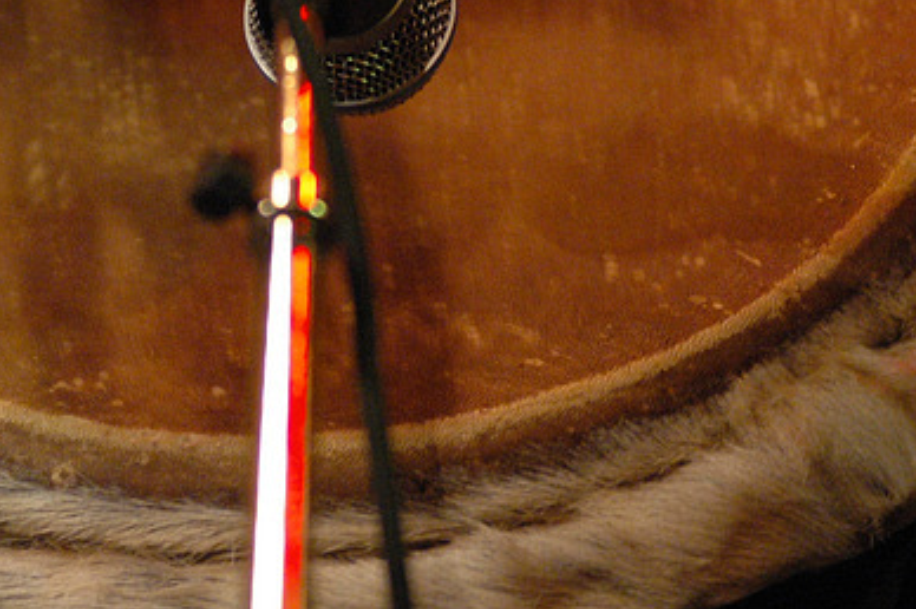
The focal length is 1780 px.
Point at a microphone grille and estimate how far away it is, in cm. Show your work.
Pixel: (393, 46)
Opposite edges: (267, 76), (454, 3)
Size in pixels = sqrt((454 - 267)^2 + (76 - 3)^2) = 201 px
Real size: about 5.2 cm
Depth = focal length * real size / size in pixels = 1780 * 5.2 / 201 = 46.0 cm
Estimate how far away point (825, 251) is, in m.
0.441
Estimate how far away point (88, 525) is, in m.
0.418
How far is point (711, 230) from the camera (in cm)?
45.5
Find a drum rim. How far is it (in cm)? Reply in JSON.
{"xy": [572, 402], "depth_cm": 42.3}
